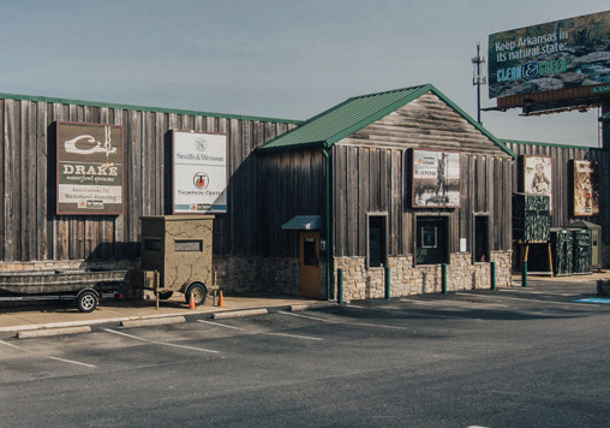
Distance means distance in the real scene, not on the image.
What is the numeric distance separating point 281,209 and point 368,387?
16757 millimetres

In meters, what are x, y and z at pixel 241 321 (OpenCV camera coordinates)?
(-1.92, 3.24, 21.83)

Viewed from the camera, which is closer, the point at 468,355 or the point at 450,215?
the point at 468,355

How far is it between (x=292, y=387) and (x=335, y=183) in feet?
49.1

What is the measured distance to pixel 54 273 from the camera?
71.0 feet

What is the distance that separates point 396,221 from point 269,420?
19503mm

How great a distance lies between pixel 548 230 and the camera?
40.3m

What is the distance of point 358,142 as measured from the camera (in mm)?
27785

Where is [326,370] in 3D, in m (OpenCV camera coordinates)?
(0.37, 3.01, 14.14)

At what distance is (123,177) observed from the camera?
83.8 ft

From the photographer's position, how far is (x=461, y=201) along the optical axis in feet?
103

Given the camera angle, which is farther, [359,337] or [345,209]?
[345,209]

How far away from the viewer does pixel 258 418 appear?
1015 centimetres

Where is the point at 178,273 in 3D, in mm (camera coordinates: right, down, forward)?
(-4274, 2010, 24149)

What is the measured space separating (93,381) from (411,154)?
63.3 ft

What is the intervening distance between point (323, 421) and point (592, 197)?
38.0 metres

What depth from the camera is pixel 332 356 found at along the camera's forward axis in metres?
15.9

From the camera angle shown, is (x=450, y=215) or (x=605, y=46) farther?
(x=605, y=46)

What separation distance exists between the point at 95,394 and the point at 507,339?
10.7 m

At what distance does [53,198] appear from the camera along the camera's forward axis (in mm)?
23953

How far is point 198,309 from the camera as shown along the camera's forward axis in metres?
23.6

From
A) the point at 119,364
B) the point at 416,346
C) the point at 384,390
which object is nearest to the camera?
the point at 384,390

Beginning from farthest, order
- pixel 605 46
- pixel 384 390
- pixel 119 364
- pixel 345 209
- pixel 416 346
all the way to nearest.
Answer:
pixel 605 46 → pixel 345 209 → pixel 416 346 → pixel 119 364 → pixel 384 390
